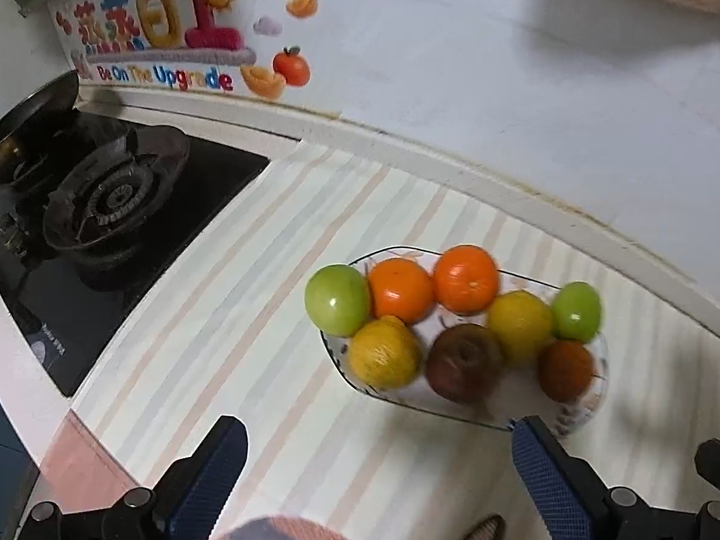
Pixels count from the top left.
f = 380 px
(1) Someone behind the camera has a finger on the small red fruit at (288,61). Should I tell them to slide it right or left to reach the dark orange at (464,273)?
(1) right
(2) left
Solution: (1)
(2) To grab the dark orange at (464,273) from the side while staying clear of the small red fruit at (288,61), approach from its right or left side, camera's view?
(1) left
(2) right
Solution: (2)
